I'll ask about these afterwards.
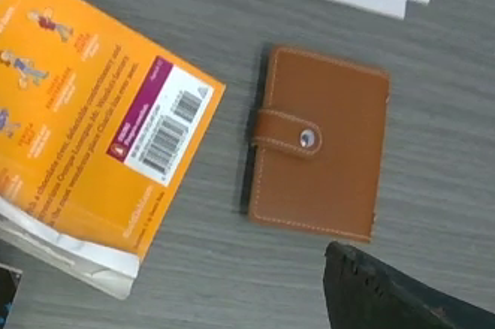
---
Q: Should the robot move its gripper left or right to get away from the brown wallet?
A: left
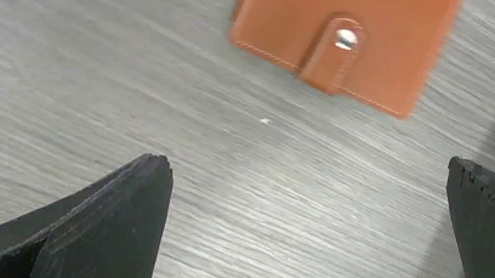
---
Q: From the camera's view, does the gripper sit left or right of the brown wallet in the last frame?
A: left
